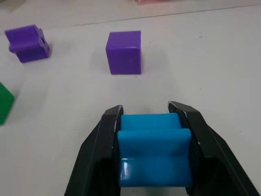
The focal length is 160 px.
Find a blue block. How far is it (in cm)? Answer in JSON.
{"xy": [154, 153], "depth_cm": 6.7}
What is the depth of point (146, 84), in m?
0.15
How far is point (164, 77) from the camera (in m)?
0.15
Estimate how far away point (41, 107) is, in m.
0.14
